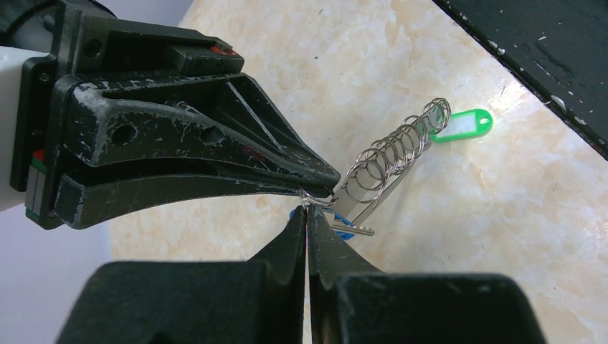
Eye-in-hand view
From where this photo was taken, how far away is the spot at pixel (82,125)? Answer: approximately 8.8 cm
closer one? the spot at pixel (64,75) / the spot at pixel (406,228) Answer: the spot at pixel (64,75)
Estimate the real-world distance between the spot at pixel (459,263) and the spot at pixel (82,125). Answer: approximately 25.2 cm
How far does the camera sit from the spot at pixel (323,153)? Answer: approximately 33.7 cm
